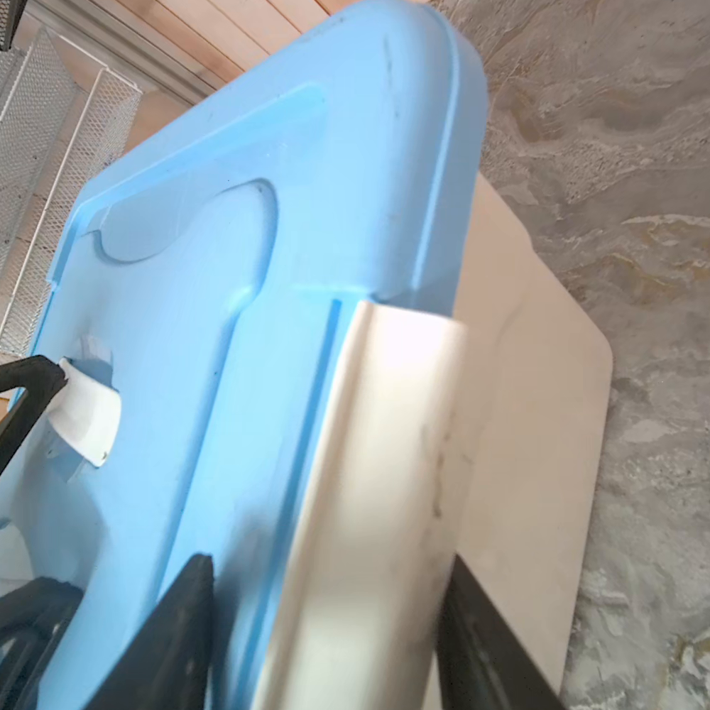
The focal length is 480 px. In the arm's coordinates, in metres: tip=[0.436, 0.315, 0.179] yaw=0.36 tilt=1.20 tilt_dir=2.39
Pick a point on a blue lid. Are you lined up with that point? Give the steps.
Blue lid: pixel (287, 207)
Going straight down, the gripper lands at: (317, 579)
Gap right in the image ≈ 0.004 m
Gap up in the image ≈ 0.078 m
Image right, in the arm's axes = (cos(yaw), sin(yaw)) = (cos(0.36), sin(0.36)) = (0.936, 0.352)
Image up, in the arm's axes = (-sin(yaw), cos(yaw)) = (-0.352, 0.936)
Move = gap right * image right + gap up * image up = 0.004 * (0.936, 0.352) + 0.078 * (-0.352, 0.936) = (-0.024, 0.074) m
Goal = tip + move = (0.436, 0.315) + (-0.024, 0.074) = (0.412, 0.389) m
Distance to move = sqrt((-0.024)^2 + 0.074^2) = 0.078 m
Lined up (within 0.02 m)? 0.078 >= 0.02, so no
